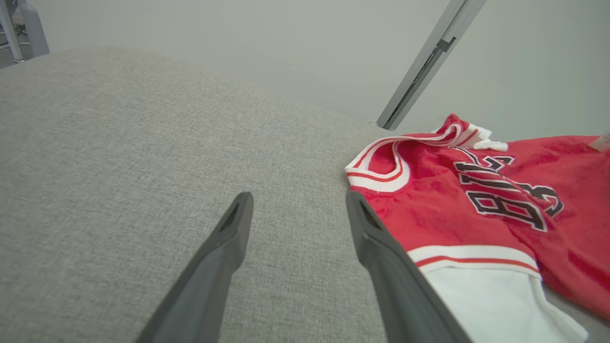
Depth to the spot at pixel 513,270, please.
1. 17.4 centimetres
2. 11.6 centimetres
1

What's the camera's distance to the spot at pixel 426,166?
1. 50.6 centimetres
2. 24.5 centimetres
2

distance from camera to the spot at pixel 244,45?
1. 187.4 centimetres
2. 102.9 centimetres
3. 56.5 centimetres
3

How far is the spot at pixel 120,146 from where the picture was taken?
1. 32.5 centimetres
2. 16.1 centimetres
2

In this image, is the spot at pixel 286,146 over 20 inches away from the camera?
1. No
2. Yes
1

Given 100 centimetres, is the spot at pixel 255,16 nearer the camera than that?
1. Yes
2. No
1

